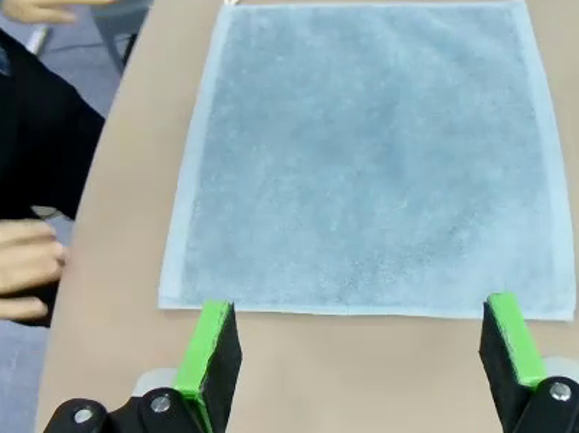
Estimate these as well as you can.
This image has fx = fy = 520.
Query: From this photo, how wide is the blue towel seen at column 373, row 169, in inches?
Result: Approx. 14 inches
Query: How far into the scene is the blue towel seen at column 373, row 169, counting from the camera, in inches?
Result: Approx. 18 inches
